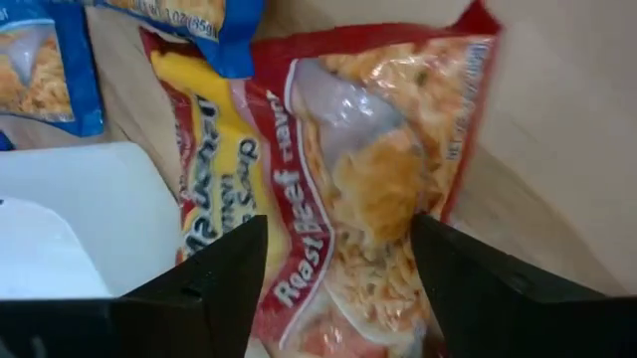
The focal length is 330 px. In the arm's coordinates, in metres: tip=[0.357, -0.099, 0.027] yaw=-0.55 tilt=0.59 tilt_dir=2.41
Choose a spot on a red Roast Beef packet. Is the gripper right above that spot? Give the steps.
Red Roast Beef packet: at (348, 179)
Going straight down, the gripper lands at: (348, 232)
Offset right in the picture ≈ 0.001 m
Offset up in the picture ≈ 0.019 m
Picture right, in the arm's axes = (cos(yaw), sin(yaw)) = (cos(-0.55), sin(-0.55)) = (0.853, -0.523)
Picture up, in the arm's axes = (-sin(yaw), cos(yaw)) = (0.523, 0.853)
Move = offset right × picture right + offset up × picture up = 0.001 × (0.853, -0.523) + 0.019 × (0.523, 0.853) = (0.011, 0.016) m
New position = tip + move = (0.357, -0.099) + (0.011, 0.016) = (0.368, -0.083) m
Length of the move = √(0.011² + 0.016²) = 0.019 m
Lined up (within 0.02 m)? 0.019 < 0.02, so yes
